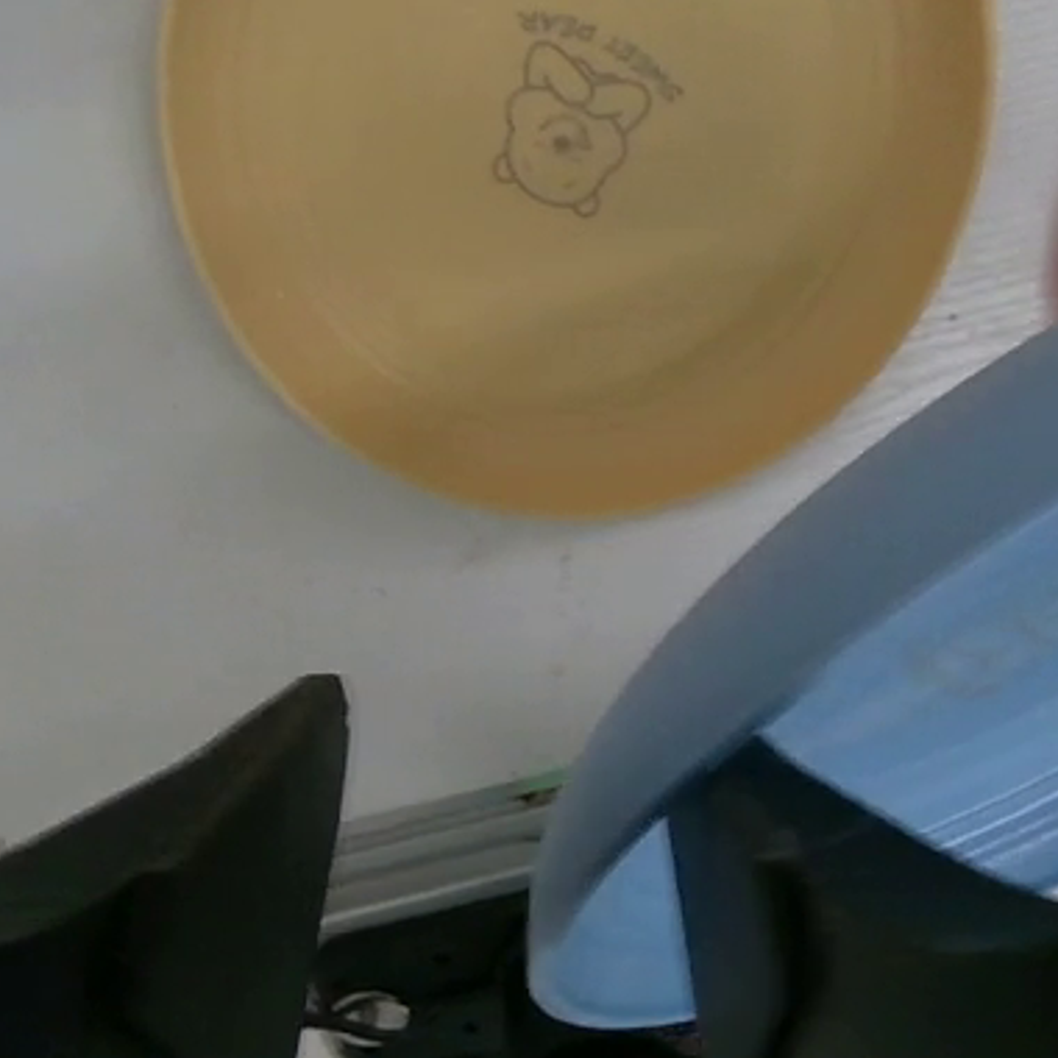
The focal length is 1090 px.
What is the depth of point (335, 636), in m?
0.346
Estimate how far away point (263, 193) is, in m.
0.273
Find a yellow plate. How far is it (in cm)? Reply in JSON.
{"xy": [569, 196], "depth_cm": 28.4}
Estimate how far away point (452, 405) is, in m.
0.303
